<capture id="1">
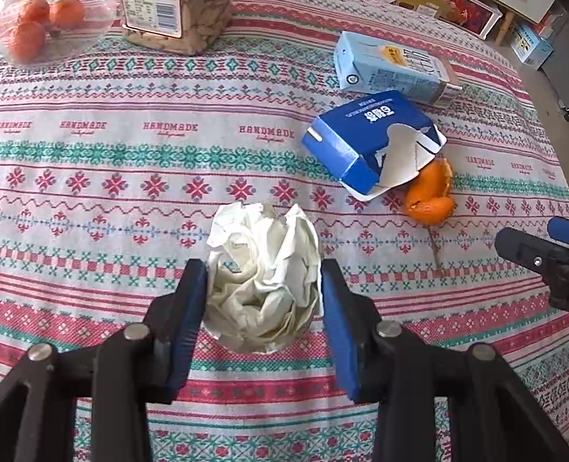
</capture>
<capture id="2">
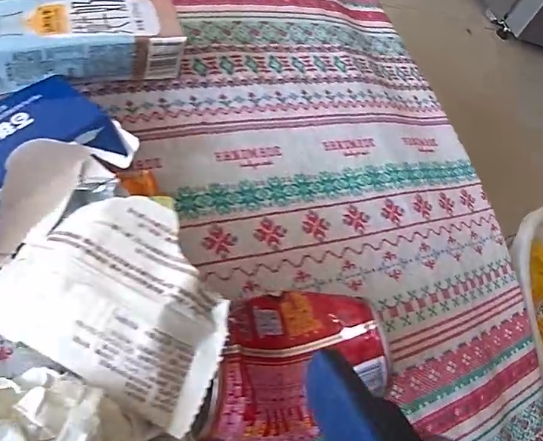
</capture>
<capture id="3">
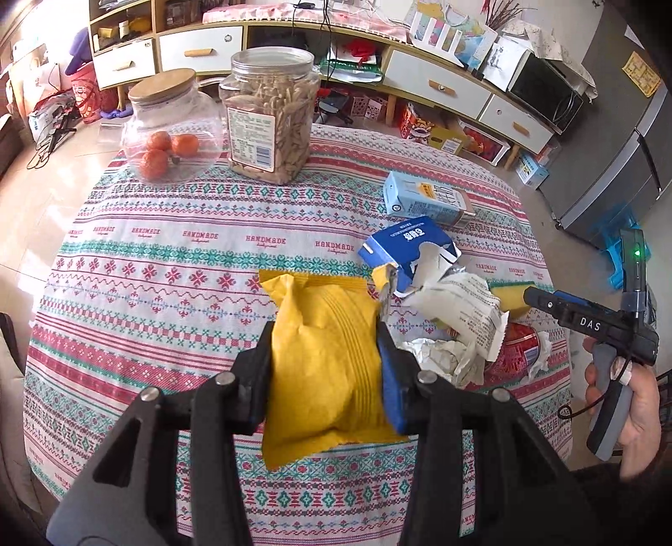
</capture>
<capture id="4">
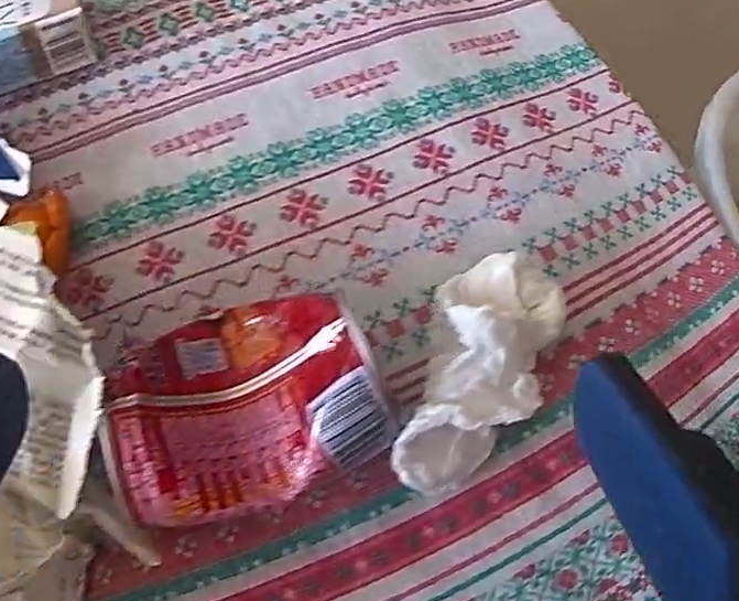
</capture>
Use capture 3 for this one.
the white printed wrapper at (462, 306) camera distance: 21.0 centimeters
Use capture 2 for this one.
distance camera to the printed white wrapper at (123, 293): 15.3 centimeters
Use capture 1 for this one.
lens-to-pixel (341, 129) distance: 22.5 centimeters
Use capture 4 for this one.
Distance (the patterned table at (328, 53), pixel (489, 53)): 7.7 centimeters
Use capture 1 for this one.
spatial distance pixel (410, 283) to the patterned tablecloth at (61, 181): 25.5 centimeters
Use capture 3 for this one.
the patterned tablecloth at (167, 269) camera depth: 22.4 centimeters
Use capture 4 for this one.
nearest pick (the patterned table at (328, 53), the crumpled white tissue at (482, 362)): The crumpled white tissue
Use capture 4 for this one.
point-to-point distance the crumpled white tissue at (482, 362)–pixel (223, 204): 11.7 centimeters
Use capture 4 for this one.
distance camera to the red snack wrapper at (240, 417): 19.3 centimeters
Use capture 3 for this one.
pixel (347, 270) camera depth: 25.6 centimeters
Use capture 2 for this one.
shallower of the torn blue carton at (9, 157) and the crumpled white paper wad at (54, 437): The crumpled white paper wad
